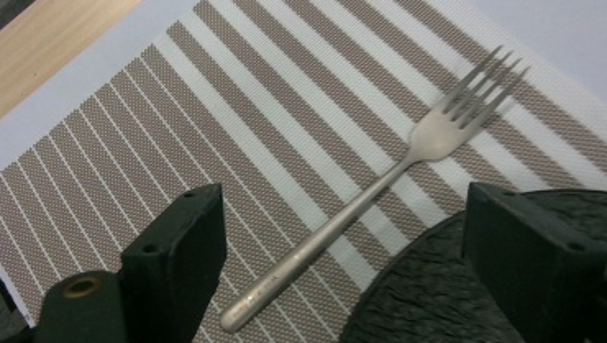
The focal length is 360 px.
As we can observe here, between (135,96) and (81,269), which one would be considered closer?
(81,269)

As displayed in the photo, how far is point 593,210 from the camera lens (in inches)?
5.72

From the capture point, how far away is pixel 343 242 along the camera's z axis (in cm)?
18.4

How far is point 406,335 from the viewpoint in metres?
0.152

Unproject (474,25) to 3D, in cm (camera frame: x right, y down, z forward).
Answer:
(9.8, -8.3, 20.0)

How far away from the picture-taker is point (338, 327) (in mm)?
174

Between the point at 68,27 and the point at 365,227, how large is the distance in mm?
256

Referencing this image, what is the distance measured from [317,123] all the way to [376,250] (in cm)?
7.7

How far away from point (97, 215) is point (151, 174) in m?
0.040

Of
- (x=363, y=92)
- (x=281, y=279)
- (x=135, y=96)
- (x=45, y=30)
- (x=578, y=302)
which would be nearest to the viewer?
(x=578, y=302)

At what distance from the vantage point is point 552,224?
0.232ft

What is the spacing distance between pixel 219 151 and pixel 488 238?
15.9 centimetres

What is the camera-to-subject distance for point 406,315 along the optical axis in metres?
0.153

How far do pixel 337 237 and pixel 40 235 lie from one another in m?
0.179

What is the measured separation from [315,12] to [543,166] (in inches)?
6.14

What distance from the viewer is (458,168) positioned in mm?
182

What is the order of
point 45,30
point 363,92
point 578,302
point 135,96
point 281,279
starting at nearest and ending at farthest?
1. point 578,302
2. point 281,279
3. point 363,92
4. point 135,96
5. point 45,30

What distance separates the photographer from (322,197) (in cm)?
19.2

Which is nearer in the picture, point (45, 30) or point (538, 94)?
point (538, 94)

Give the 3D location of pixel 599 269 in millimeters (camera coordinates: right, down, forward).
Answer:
(53, 18, 61)

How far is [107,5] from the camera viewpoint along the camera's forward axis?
0.258 metres

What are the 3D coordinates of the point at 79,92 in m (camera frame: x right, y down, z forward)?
(-0.147, -0.052, 0.240)

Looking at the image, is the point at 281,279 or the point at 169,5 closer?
the point at 281,279
